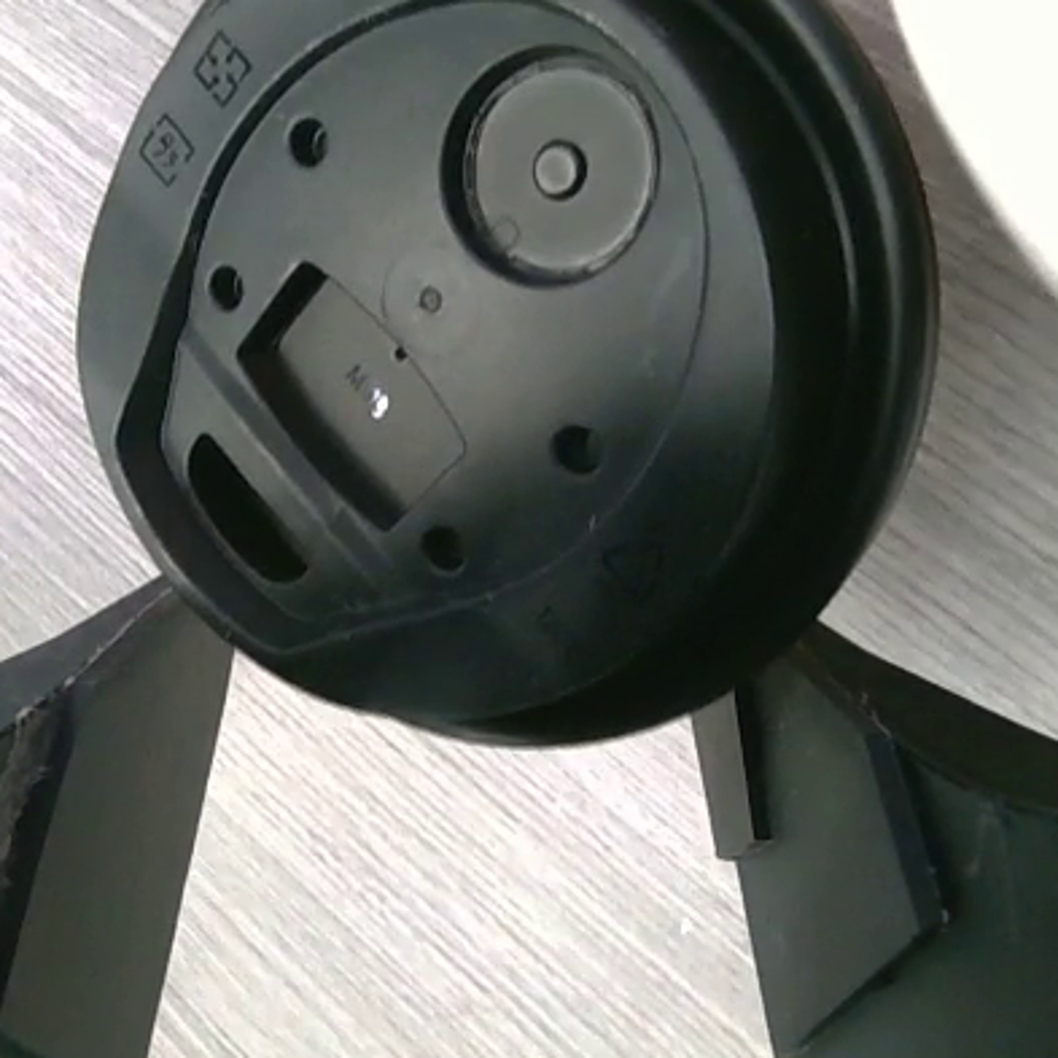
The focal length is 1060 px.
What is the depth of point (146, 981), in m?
0.116
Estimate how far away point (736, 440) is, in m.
0.084
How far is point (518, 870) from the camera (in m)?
0.230
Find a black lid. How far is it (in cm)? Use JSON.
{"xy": [507, 308], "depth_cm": 9.1}
